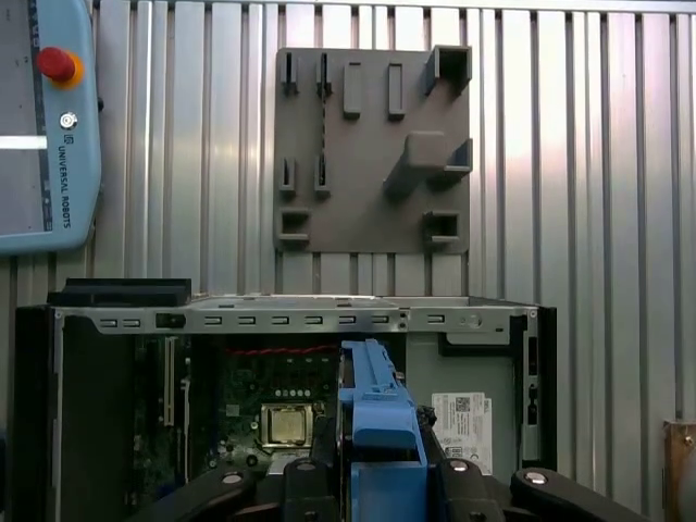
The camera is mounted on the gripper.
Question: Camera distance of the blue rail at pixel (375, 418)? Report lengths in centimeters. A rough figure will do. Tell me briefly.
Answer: Somewhere near 13 cm.

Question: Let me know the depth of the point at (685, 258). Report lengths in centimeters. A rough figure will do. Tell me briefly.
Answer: Looks like 47 cm.

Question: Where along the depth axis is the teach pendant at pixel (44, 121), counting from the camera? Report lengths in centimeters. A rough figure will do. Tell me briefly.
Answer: 41 cm.

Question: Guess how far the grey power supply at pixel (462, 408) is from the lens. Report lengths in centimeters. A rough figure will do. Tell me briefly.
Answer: 30 cm.

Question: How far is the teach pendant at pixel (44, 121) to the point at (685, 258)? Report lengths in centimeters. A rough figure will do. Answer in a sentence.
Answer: The distance is about 68 cm.

